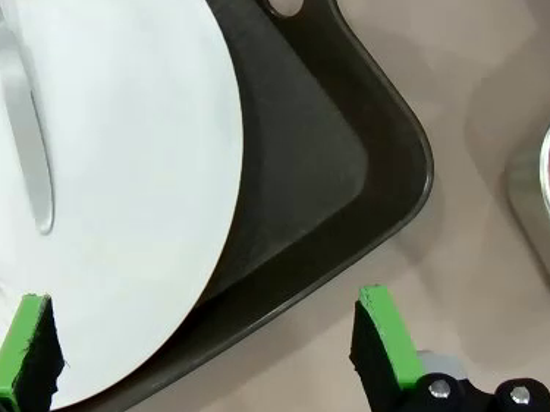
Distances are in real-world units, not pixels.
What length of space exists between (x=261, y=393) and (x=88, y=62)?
17.3 cm

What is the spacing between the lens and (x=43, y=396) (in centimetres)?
11.5

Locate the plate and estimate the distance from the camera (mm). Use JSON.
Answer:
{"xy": [128, 120], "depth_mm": 224}

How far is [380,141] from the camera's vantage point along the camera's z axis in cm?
22.9

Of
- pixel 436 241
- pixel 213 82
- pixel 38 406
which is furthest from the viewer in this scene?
pixel 436 241

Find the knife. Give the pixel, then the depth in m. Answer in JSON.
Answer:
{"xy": [11, 76], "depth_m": 0.221}

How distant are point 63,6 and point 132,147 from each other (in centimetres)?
7.7

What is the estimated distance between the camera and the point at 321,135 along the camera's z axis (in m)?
0.24

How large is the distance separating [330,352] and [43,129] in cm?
16.8

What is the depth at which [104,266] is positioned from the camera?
22.2 centimetres

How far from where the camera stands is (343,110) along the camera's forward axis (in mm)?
237

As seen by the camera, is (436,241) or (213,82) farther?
(436,241)

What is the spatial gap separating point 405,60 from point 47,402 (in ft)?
0.69

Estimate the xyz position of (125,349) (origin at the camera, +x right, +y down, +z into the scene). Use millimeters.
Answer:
(-62, 62, 215)

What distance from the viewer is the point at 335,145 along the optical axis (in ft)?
0.78

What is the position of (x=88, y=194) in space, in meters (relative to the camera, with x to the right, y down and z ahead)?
(-0.082, -0.004, 0.225)

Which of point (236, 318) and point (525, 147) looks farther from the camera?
point (525, 147)

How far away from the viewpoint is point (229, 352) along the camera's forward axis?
9.43 inches

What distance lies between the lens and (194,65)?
0.716 ft
